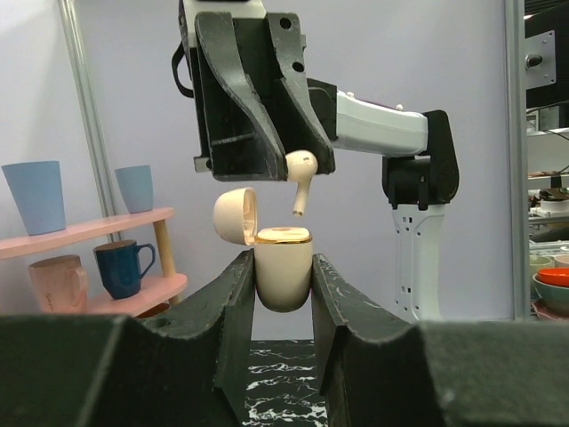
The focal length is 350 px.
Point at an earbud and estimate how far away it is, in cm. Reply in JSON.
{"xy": [300, 162], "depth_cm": 16.6}
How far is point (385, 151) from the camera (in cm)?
44.7
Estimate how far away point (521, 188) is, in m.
0.757
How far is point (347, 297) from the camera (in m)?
0.094
